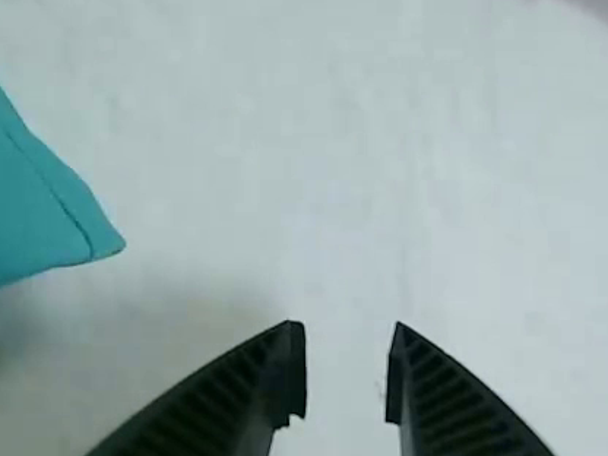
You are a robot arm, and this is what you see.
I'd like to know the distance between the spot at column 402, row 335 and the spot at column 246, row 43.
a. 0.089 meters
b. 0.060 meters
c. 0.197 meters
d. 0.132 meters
a.
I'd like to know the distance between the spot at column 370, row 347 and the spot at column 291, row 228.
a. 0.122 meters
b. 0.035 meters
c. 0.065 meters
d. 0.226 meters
b.
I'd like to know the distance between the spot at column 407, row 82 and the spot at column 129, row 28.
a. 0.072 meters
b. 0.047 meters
a.
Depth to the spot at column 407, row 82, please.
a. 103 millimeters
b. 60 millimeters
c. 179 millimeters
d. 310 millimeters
c.
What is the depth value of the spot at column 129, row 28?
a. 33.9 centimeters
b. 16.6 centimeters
b.
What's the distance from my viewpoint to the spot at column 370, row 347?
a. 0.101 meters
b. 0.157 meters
b.
